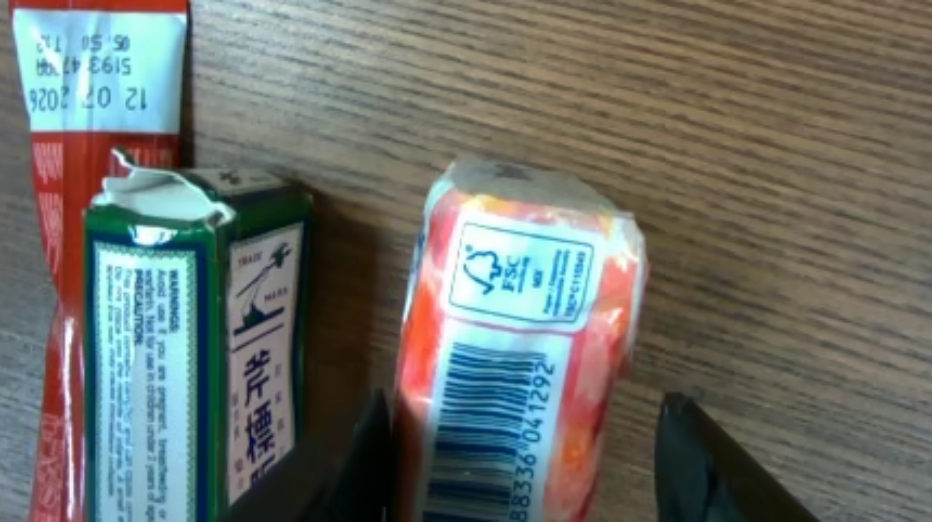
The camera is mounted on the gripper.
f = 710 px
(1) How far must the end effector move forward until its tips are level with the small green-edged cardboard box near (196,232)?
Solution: Looks like 25 mm.
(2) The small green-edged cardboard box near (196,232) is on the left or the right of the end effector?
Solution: It's left for the small green-edged cardboard box near (196,232).
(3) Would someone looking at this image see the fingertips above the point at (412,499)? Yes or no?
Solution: Yes.
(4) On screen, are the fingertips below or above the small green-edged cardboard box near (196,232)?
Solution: In the photo, the fingertips are below the small green-edged cardboard box near (196,232).
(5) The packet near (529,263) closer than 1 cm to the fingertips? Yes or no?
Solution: no
